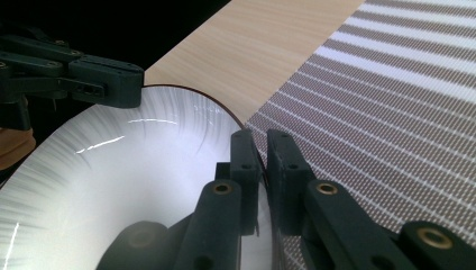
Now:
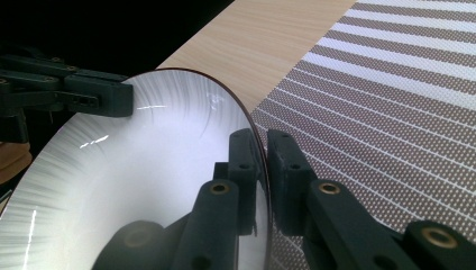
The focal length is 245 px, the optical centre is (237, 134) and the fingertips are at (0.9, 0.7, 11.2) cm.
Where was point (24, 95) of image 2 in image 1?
[24, 80]
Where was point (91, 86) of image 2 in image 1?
[97, 73]
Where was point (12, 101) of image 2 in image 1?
[12, 87]
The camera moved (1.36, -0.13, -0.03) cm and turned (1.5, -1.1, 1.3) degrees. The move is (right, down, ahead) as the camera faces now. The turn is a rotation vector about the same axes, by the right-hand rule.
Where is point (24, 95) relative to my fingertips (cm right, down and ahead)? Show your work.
Same point in image 1: (24, 80)
Lens distortion: small
Without the rotation = (24, 80) rotated by (-1.5, 1.1, -1.3) degrees = (32, 92)
Shift in x = 32 − 24 = 8 px, too small to triangulate
Estimated depth ≈ 14.1 cm
Right of the camera ≈ -12.4 cm
Down from the camera ≈ -2.3 cm
Offset = (right, down, depth) − fingertips = (-12.4, -2.3, 14.1) − (0.9, 0.7, 11.2) = (-13.3, -3.0, 2.9) cm
Between the fingers? no
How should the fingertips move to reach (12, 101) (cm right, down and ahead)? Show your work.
Same point in image 1: (12, 87)
Lens distortion: small
Without the rotation = (12, 87) rotated by (-1.5, 1.1, -1.3) degrees = (21, 99)
Shift in x = 21 − 12 = 9 px, too small to triangulate
Estimated depth ≈ 13.8 cm
Right of the camera = (x − centre x) × depth / focal length = (12 − 237) × 13.8 / 245 = -12.7 cm
Down from the camera = (y − centre y) × depth / focal length = (101 − 134) × 13.8 / 245 = -1.9 cm
Offset = (right, down, depth) − fingertips = (-12.7, -1.9, 13.8) − (0.9, 0.7, 11.2) = (-13.6, -2.6, 2.6) cm
Between the fingers? no
